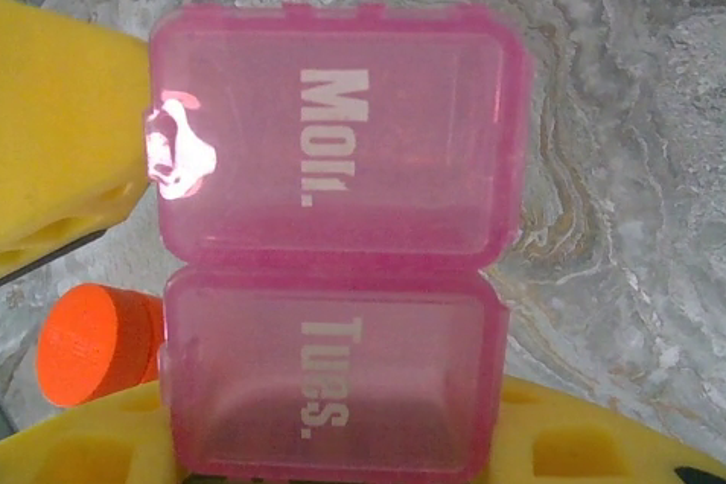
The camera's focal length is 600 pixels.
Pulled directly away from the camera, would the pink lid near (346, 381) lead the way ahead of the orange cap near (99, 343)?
no

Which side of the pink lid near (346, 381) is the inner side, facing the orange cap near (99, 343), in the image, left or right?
left

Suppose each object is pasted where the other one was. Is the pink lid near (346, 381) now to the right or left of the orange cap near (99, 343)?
left

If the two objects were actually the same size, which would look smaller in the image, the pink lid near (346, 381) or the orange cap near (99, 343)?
the orange cap

